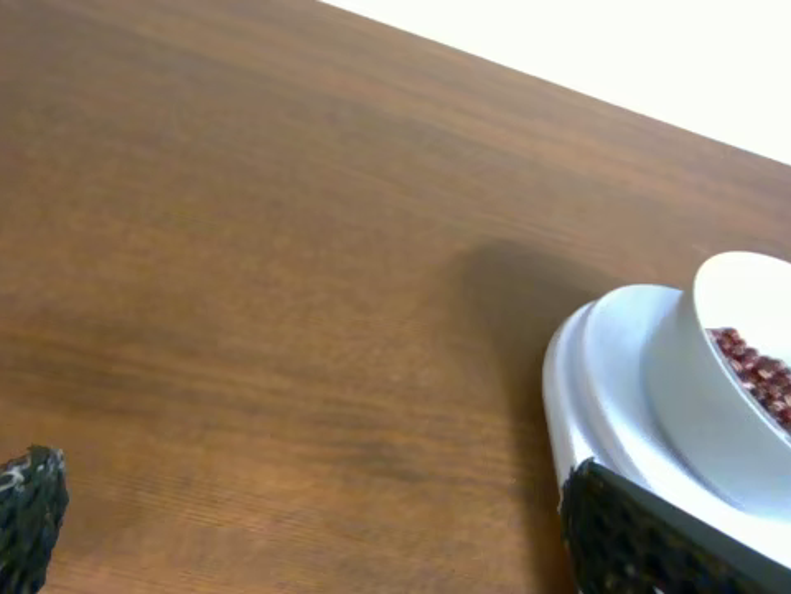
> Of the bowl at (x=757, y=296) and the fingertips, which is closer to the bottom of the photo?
The fingertips.
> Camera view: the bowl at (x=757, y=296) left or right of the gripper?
Right.
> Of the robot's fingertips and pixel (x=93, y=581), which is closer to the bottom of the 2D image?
Pixel (x=93, y=581).
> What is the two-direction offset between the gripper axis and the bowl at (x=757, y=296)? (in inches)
8.2 inches to the right and 1.5 inches down.
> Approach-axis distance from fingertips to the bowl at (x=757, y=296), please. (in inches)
Roughly 6.2 inches.
